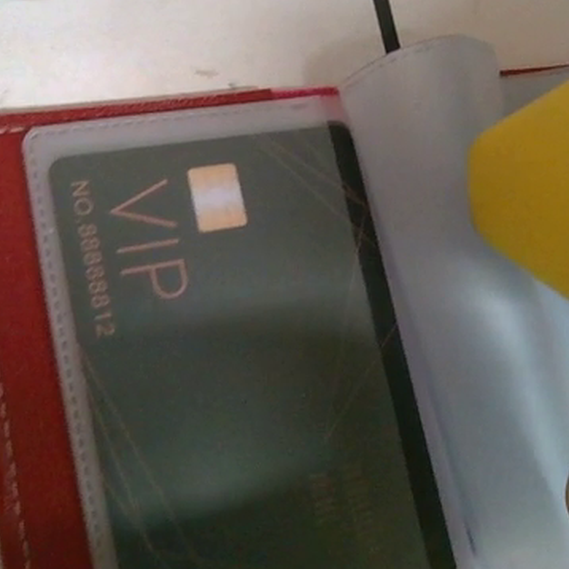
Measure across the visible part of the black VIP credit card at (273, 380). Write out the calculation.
Actual size ~ 5.3 cm
Edges: (91, 413), (402, 358)
Size in the image = sqrt((402 - 91)**2 + (413 - 358)**2) = 316 px
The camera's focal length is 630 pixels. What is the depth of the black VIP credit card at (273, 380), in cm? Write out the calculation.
Distance from the camera = focal length * actual size / size in the image = 630 * 5.3 / 316 = 10.6 cm
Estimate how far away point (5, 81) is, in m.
0.109
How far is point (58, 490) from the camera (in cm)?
9.3
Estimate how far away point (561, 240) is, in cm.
7.5
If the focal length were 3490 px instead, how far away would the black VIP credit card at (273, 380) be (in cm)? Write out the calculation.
Distance from the camera = focal length * actual size / size in the image = 3490 * 5.3 / 316 = 58.5 cm
